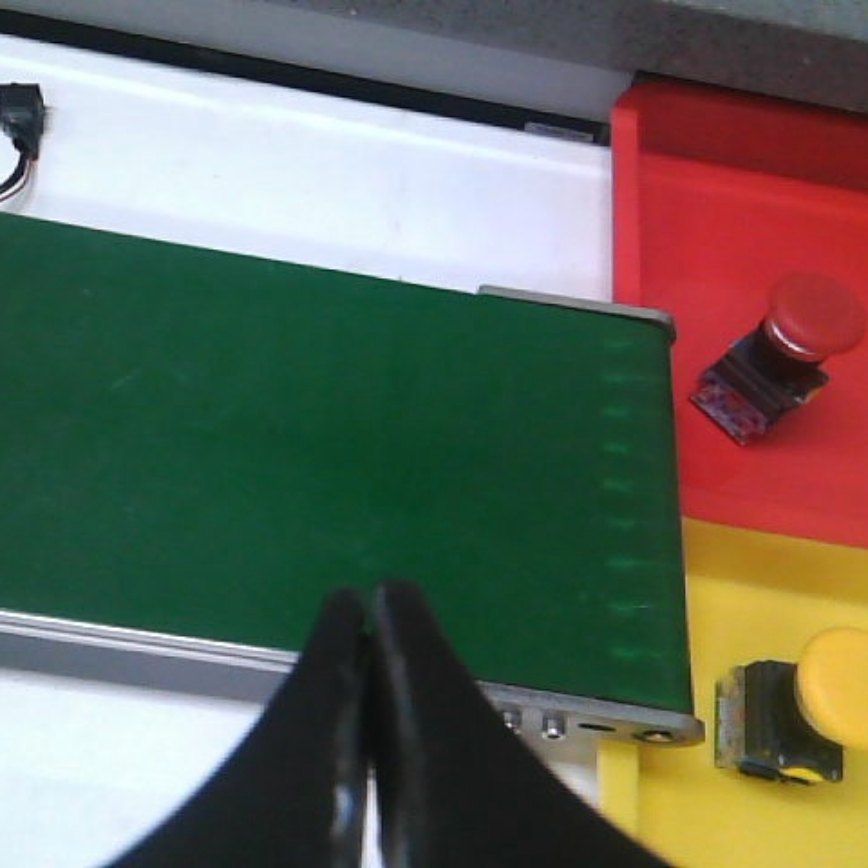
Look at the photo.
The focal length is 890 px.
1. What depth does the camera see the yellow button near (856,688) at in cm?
Roughly 27.5 centimeters from the viewpoint.
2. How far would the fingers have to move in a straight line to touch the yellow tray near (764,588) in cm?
Distance is 30.0 centimeters.
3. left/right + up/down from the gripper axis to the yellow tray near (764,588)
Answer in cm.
To center the yellow tray near (764,588) on the tool axis, the gripper moves 15.8 centimeters right and 12.6 centimeters down.
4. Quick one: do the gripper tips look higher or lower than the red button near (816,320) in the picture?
In the picture, the gripper tips appear lower than the red button near (816,320).
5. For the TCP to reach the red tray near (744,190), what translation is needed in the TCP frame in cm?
19.9 centimeters right, 1.3 centimeters up and 40.2 centimeters forward from the fingertips.
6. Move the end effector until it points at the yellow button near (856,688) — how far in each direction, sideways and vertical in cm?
I'd say 14.6 centimeters right and 10.4 centimeters down.
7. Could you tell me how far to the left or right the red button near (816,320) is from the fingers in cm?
Something like 16.9 centimeters right.
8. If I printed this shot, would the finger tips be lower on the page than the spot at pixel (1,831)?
No.
